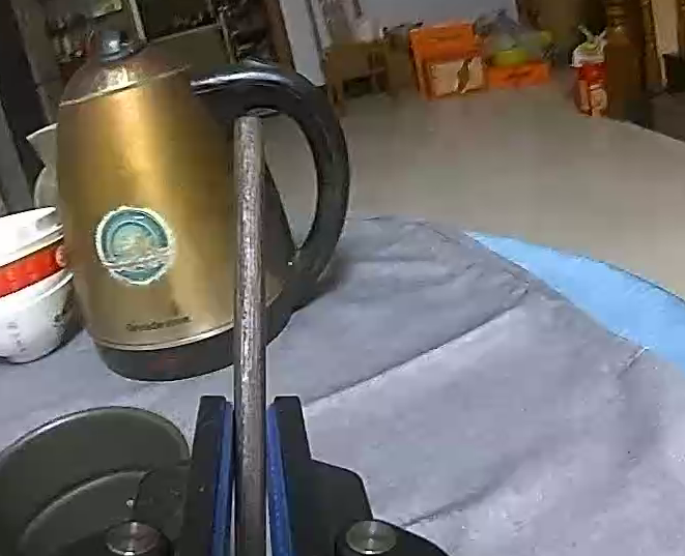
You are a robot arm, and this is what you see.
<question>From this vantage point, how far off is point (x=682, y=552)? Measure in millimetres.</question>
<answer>Somewhere near 222 mm.</answer>
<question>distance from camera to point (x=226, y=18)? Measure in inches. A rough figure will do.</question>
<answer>The depth is 181 in.</answer>
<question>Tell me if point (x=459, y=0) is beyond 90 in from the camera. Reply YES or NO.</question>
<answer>YES.</answer>
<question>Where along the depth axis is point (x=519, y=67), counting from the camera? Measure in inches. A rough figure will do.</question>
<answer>That's 157 in.</answer>
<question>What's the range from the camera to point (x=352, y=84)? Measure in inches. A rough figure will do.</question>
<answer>It's 174 in away.</answer>
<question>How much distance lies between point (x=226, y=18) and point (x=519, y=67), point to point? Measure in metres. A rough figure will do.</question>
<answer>Roughly 2.26 m in a straight line.</answer>
